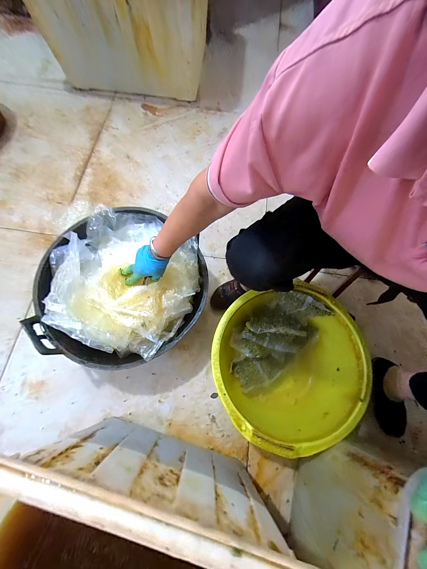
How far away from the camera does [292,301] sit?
2.052 ft

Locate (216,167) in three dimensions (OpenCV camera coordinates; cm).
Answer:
(0.5, -16.6, 31.1)

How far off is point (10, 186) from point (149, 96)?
0.738 meters

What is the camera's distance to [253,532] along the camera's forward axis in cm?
33.6

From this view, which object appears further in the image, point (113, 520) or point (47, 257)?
point (47, 257)

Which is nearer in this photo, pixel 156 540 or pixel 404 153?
pixel 404 153

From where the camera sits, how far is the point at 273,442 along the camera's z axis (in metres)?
0.498

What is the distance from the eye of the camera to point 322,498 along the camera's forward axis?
445mm

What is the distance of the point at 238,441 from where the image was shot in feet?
2.176

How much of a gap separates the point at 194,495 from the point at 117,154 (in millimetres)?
1151

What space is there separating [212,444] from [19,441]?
1.860 feet

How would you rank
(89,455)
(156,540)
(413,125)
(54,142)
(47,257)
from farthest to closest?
(54,142), (47,257), (89,455), (156,540), (413,125)

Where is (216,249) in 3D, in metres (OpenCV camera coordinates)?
(0.013, -0.135, 0.859)

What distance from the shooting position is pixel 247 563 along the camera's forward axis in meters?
0.249

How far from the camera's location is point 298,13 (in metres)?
1.571

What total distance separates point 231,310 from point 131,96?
115.8 cm

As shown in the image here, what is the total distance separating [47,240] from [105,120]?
0.641m

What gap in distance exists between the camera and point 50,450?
0.374 m

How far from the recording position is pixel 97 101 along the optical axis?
102.4 centimetres

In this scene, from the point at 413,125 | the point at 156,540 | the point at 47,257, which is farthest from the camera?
the point at 47,257

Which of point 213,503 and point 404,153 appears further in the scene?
point 213,503

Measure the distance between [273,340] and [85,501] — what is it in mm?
524

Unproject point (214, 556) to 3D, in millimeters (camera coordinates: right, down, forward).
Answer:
(1, 310, 251)
